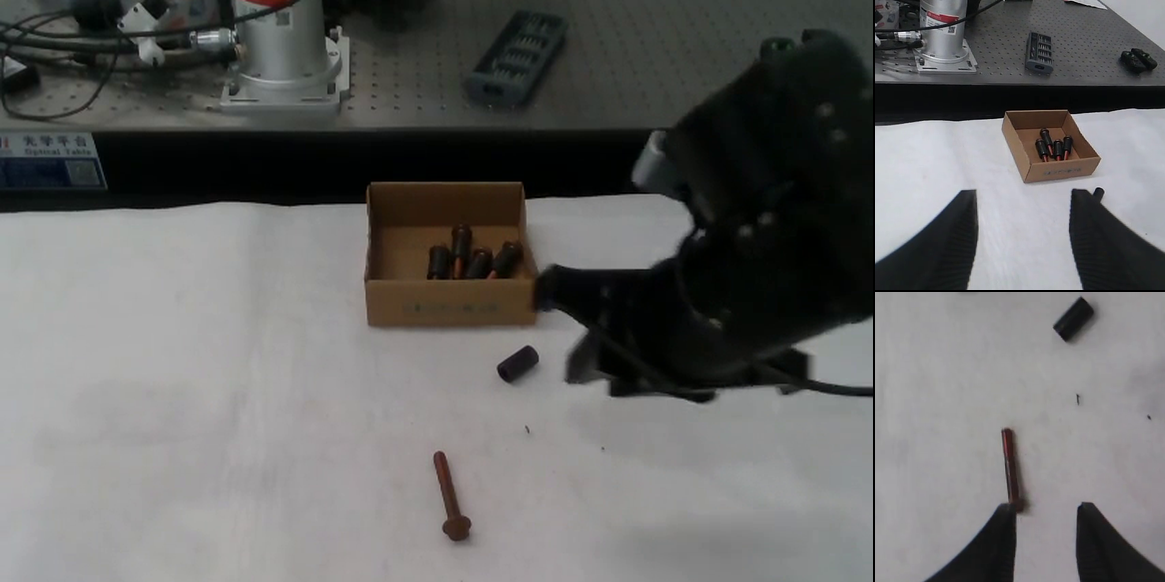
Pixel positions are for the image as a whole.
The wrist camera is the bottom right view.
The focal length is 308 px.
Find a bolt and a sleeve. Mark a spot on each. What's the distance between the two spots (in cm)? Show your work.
Bolt: at (1010, 465), depth ≈ 26.0 cm
Sleeve: at (1072, 318), depth ≈ 24.5 cm
Difference across the image ≈ 12.8 cm
Depth difference = 26.0 − 24.5 = 1.5 cm
Total distance = √(difference across the image² + depth difference²) = √(12.8² + 1.5²) = 12.9 cm
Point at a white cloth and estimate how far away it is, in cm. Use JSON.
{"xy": [916, 386], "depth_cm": 31.8}
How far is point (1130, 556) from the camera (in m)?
0.083
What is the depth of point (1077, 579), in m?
0.232
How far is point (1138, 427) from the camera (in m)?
0.224
